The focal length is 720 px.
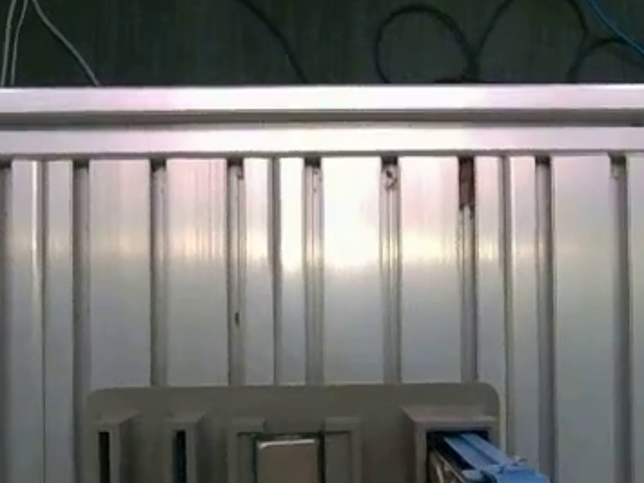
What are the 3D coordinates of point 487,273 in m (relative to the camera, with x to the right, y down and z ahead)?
(0.086, 0.017, 0.371)

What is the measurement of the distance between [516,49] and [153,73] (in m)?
0.62

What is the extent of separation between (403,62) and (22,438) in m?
1.02

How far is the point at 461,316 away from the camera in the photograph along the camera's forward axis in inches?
14.61

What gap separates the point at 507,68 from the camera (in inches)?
49.31

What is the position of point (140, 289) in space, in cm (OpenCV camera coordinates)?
(-9.3, 2.5, 37.3)

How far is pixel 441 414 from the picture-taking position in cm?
33.9

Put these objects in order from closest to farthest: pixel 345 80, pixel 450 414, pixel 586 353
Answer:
pixel 450 414
pixel 586 353
pixel 345 80

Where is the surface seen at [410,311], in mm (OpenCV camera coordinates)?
(46, 36, 369)

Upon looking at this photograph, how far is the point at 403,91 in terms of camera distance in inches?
15.05

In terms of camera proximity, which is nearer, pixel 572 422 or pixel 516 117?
pixel 572 422

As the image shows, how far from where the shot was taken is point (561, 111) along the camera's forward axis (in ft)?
1.25

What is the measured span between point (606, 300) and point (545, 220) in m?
0.05

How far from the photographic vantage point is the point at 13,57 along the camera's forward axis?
4.178ft

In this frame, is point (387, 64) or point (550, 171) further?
point (387, 64)

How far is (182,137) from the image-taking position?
15.10 inches

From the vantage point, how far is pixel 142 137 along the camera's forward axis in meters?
0.38

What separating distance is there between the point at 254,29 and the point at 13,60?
0.41m

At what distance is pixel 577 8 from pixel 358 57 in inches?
15.22

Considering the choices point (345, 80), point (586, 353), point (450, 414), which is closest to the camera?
point (450, 414)

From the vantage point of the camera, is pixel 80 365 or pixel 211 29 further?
pixel 211 29

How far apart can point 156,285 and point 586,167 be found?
23.3 centimetres

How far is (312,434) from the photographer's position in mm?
349
